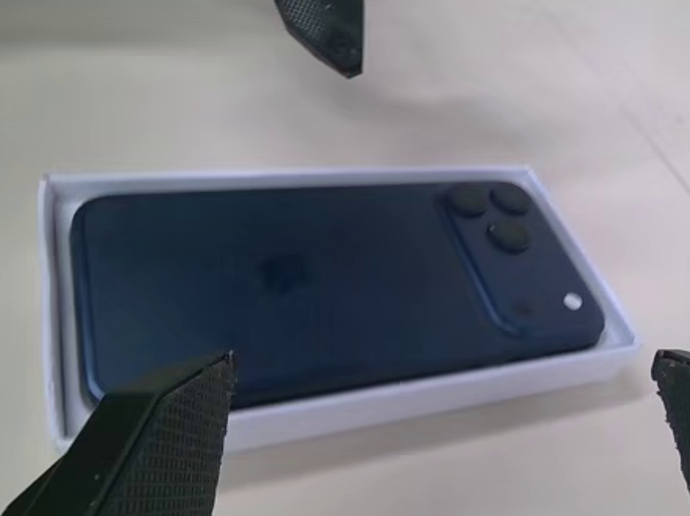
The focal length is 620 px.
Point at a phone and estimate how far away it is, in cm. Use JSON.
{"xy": [308, 284], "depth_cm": 18.3}
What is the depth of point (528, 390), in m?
0.190
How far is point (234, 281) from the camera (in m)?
0.177
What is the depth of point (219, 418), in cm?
9.2
